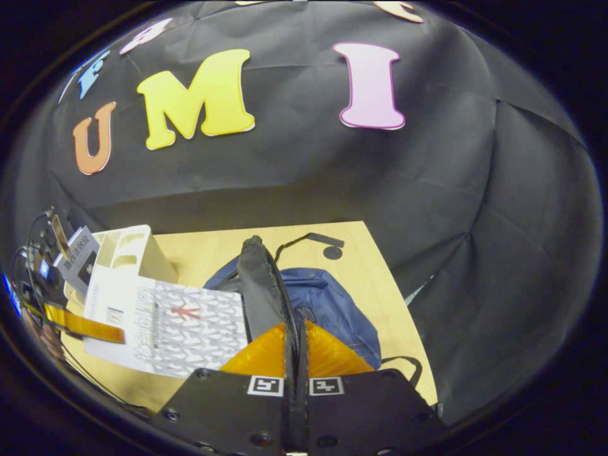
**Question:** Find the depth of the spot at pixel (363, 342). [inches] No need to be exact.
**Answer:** Maybe 12 inches.

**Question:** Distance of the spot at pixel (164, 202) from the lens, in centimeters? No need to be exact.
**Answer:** Around 62 centimeters.

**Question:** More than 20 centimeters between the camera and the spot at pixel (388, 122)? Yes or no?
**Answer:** yes

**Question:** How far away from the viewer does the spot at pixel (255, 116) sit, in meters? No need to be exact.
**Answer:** 0.47 meters.

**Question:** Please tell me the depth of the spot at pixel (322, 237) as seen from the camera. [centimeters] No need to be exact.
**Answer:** 68 centimeters or so.

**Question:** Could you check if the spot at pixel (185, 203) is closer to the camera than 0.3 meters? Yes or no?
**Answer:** no

